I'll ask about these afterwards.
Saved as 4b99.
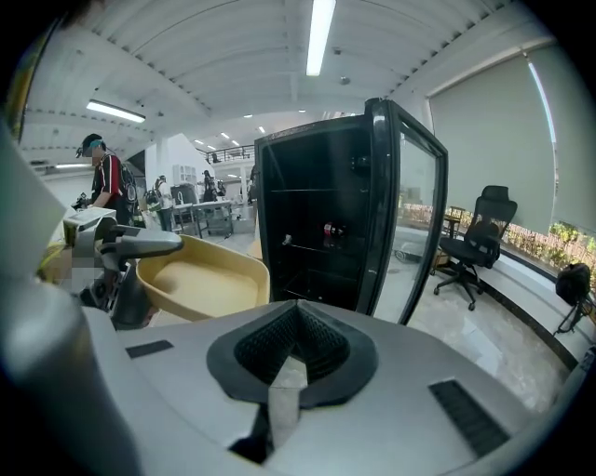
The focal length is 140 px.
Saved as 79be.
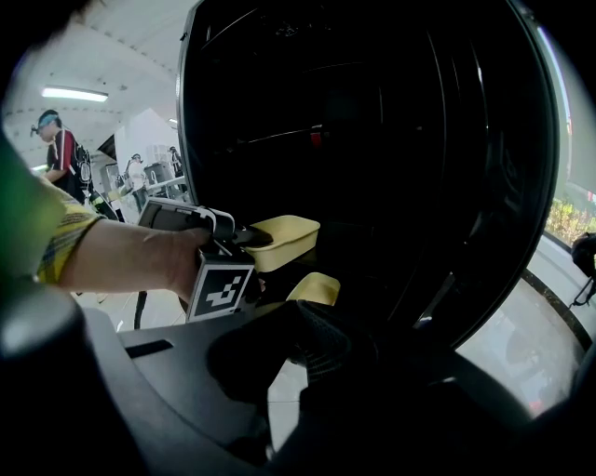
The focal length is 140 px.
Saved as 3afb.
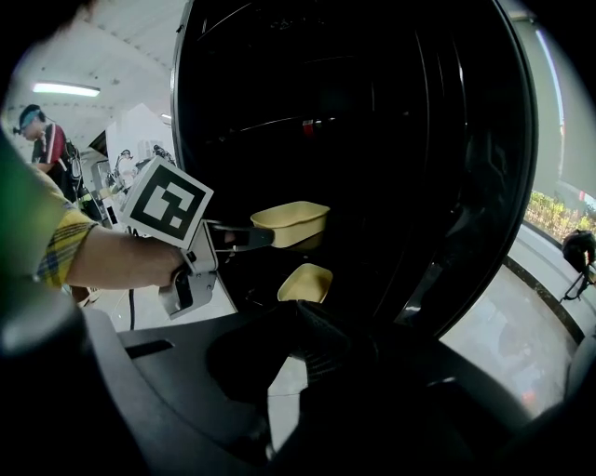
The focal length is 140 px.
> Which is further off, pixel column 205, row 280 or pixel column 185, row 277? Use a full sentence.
Comparing pixel column 185, row 277 and pixel column 205, row 280, the more distant object is pixel column 205, row 280.
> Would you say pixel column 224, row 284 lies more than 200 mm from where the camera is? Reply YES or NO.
YES
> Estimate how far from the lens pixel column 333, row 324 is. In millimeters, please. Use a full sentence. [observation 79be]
Measured from the camera, pixel column 333, row 324 is 73 mm away.
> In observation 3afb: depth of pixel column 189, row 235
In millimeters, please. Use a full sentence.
Pixel column 189, row 235 lies at roughly 113 mm from the camera.
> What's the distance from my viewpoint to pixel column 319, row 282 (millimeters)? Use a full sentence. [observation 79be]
Pixel column 319, row 282 appears at a camera distance of 420 mm.
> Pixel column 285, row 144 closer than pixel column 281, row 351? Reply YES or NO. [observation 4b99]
NO
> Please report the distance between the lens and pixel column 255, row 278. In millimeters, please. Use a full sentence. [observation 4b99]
Pixel column 255, row 278 appears at a camera distance of 240 mm.
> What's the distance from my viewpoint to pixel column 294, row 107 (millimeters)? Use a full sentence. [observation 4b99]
Pixel column 294, row 107 appears at a camera distance of 1914 mm.
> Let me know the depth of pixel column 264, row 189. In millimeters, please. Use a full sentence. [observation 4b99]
Pixel column 264, row 189 has a depth from the camera of 403 mm.
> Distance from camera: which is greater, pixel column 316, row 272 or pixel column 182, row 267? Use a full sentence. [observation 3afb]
Of pixel column 316, row 272 and pixel column 182, row 267, the camera is farther from pixel column 316, row 272.
